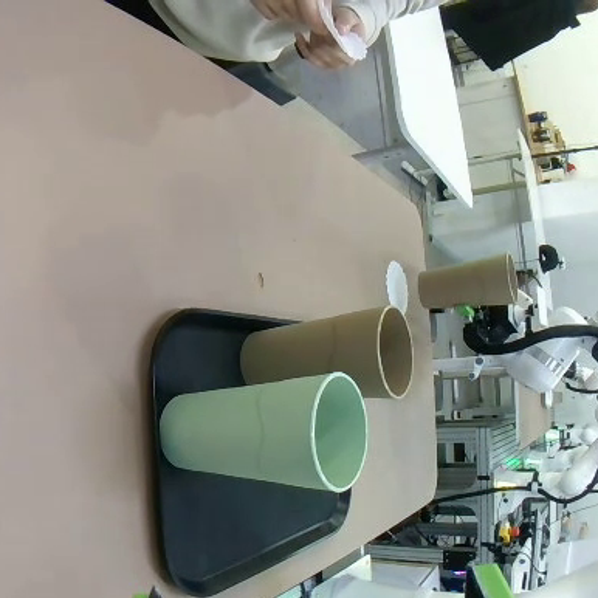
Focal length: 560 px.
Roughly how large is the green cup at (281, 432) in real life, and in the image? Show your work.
Actual span: about 17.2 cm
Edge pixels: (160, 432), (367, 432)
Apparent span = 367 - 160 = 207 px
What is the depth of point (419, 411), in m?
1.016
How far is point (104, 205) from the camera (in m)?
0.423
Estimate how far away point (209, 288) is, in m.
0.534
